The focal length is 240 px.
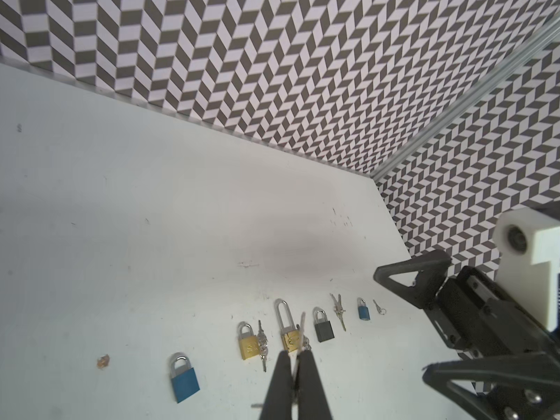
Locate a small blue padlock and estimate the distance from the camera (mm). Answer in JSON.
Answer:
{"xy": [363, 312], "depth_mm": 471}

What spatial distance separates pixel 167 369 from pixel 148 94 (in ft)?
1.43

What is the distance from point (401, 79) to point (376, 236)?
1.247 feet

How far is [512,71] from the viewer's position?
24.65 inches

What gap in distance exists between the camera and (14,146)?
30.0cm

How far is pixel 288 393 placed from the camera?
64 mm

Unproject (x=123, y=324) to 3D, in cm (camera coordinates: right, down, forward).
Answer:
(-17.4, 12.1, 25.8)

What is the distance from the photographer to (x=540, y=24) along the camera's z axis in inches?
22.09

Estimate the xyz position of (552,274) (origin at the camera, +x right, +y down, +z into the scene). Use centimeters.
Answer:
(18.8, 4.0, 14.9)

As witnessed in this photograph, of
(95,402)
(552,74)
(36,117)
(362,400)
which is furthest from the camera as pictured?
(552,74)

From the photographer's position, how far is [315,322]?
0.40 m

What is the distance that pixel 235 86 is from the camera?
0.50 meters

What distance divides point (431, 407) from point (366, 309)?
230 millimetres

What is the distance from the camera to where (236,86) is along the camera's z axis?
49.8cm

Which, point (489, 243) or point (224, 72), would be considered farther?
point (489, 243)

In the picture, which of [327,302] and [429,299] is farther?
[327,302]

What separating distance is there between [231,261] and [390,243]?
0.53 metres

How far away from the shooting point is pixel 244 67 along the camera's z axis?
1.552 ft
